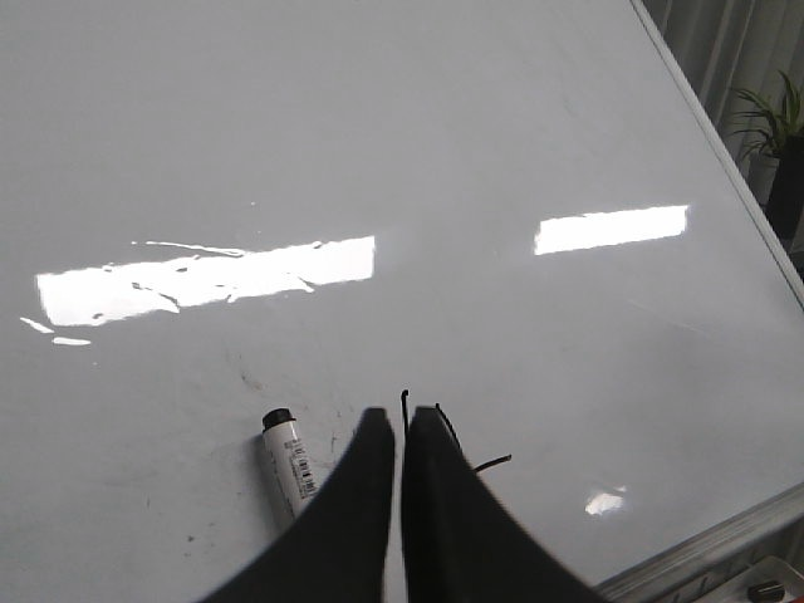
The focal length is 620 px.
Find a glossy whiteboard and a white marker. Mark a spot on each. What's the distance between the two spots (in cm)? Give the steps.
Glossy whiteboard: at (319, 207), depth ≈ 36.5 cm
White marker: at (280, 436), depth ≈ 27.6 cm
Difference across the image ≈ 11.2 cm
Depth difference = 36.5 - 27.6 = 8.9 cm
Distance = √(difference across the image² + depth difference²) = √(11.2² + 8.9²) = 14.3 cm
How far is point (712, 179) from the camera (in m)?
0.59
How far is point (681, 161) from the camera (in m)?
0.58
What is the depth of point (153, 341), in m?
0.29
